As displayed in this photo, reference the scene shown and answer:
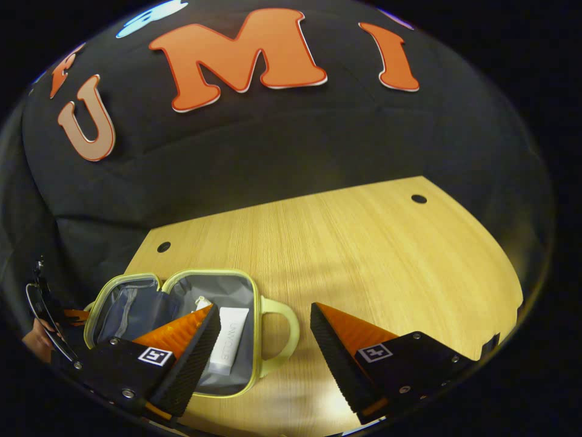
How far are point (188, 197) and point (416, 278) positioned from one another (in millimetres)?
633

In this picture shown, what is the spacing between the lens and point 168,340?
7.5 centimetres

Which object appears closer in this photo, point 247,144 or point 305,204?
point 247,144

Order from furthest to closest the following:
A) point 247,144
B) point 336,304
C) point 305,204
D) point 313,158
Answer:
point 305,204, point 313,158, point 247,144, point 336,304

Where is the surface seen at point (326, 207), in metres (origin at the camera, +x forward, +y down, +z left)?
(0.556, -0.037, -0.103)

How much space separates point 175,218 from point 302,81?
58.9cm

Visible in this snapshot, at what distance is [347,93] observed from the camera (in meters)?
0.362

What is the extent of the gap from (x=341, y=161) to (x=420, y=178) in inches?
14.00

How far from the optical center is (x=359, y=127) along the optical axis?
439 mm

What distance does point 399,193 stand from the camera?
1.841ft

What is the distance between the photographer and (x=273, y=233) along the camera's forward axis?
49.8cm

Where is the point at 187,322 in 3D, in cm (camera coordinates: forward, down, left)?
(10.2, 8.2, 6.9)

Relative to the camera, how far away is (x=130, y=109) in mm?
274

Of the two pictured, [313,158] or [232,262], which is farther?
[313,158]

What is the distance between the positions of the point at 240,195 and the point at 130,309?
1.535 feet

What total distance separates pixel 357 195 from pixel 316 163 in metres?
0.176

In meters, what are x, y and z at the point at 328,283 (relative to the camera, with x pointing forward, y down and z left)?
(0.351, 0.139, -0.076)

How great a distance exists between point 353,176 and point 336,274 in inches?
13.87

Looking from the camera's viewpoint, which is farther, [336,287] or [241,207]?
[241,207]

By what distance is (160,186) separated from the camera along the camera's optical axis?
467 mm

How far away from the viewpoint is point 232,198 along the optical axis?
56.4 cm

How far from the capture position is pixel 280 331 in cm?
27.5

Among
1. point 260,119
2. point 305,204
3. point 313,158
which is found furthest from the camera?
point 305,204
